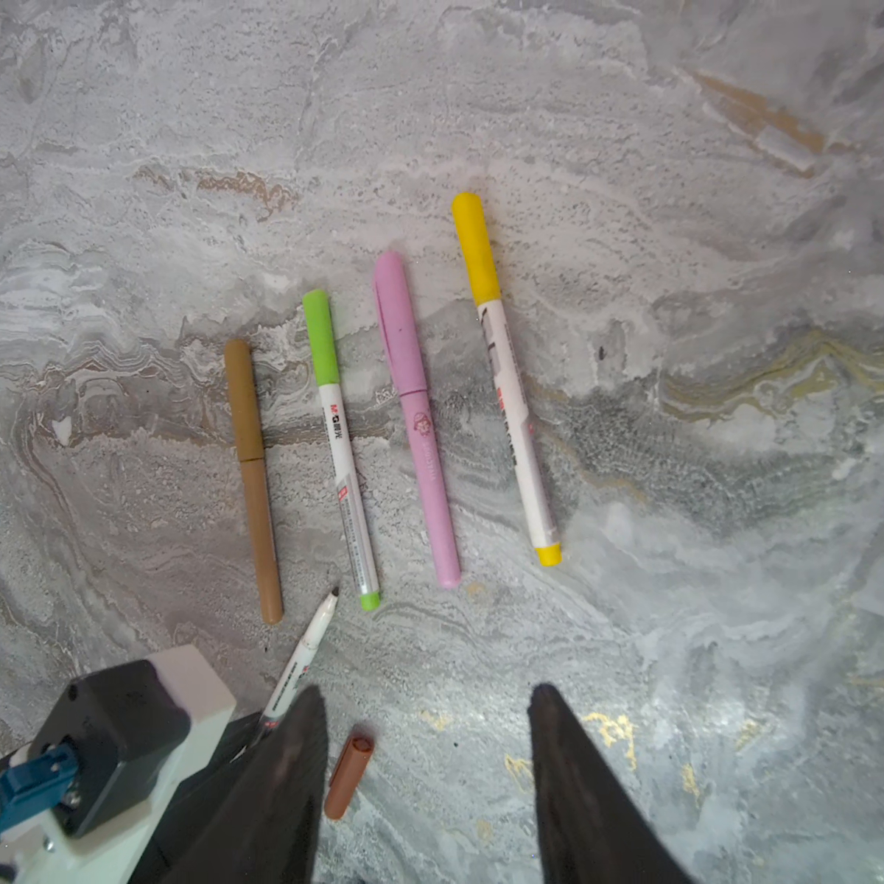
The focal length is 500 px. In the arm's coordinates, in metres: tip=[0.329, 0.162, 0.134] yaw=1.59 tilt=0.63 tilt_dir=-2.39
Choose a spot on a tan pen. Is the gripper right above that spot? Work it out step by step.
Tan pen: at (236, 351)
Spot straight below the gripper: (543, 564)
Offset right in the image ~ -0.154 m
Offset up in the image ~ 0.086 m
Image right, in the arm's axes = (cos(yaw), sin(yaw)) = (cos(1.59), sin(1.59)) = (-0.019, 1.000)
Image up, in the arm's axes = (-sin(yaw), cos(yaw)) = (-1.000, -0.019)
Move = offset right * image right + offset up * image up = -0.154 * (-0.019, 1.000) + 0.086 * (-1.000, -0.019) = (-0.083, -0.156) m
New position = tip + move = (0.329, 0.162) + (-0.083, -0.156) = (0.246, 0.006) m
Length of the move = sqrt((-0.083)**2 + (-0.156)**2) = 0.177 m
Lined up (within 0.02 m)? 0.177 >= 0.02, so no
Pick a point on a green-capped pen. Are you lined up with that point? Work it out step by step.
Green-capped pen: at (314, 302)
Spot straight below the gripper: (543, 564)
Offset right in the image ~ -0.105 m
Offset up in the image ~ 0.105 m
Image right, in the arm's axes = (cos(yaw), sin(yaw)) = (cos(1.59), sin(1.59)) = (-0.019, 1.000)
Image up, in the arm's axes = (-sin(yaw), cos(yaw)) = (-1.000, -0.019)
Move = offset right * image right + offset up * image up = -0.105 * (-0.019, 1.000) + 0.105 * (-1.000, -0.019) = (-0.103, -0.107) m
New position = tip + move = (0.329, 0.162) + (-0.103, -0.107) = (0.226, 0.055) m
Length of the move = sqrt((-0.103)**2 + (-0.107)**2) = 0.149 m
Lined up (within 0.02 m)? 0.149 >= 0.02, so no
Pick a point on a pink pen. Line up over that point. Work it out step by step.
Pink pen: at (388, 281)
Spot straight below the gripper: (543, 564)
Offset right in the image ~ -0.065 m
Offset up in the image ~ 0.109 m
Image right, in the arm's axes = (cos(yaw), sin(yaw)) = (cos(1.59), sin(1.59)) = (-0.019, 1.000)
Image up, in the arm's axes = (-sin(yaw), cos(yaw)) = (-1.000, -0.019)
Move = offset right * image right + offset up * image up = -0.065 * (-0.019, 1.000) + 0.109 * (-1.000, -0.019) = (-0.108, -0.067) m
New position = tip + move = (0.329, 0.162) + (-0.108, -0.067) = (0.221, 0.095) m
Length of the move = sqrt((-0.108)**2 + (-0.067)**2) = 0.127 m
Already lined up (within 0.02 m)? 0.127 >= 0.02, so no
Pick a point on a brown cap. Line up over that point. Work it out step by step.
Brown cap: at (354, 759)
Spot straight below the gripper: (543, 564)
Offset right in the image ~ -0.089 m
Offset up in the image ~ -0.097 m
Image right, in the arm's axes = (cos(yaw), sin(yaw)) = (cos(1.59), sin(1.59)) = (-0.019, 1.000)
Image up, in the arm's axes = (-sin(yaw), cos(yaw)) = (-1.000, -0.019)
Move = offset right * image right + offset up * image up = -0.089 * (-0.019, 1.000) + (-0.097) * (-1.000, -0.019) = (0.099, -0.087) m
New position = tip + move = (0.329, 0.162) + (0.099, -0.087) = (0.428, 0.075) m
Length of the move = sqrt(0.099**2 + (-0.087)**2) = 0.132 m
Already lined up (within 0.02 m)? 0.132 >= 0.02, so no
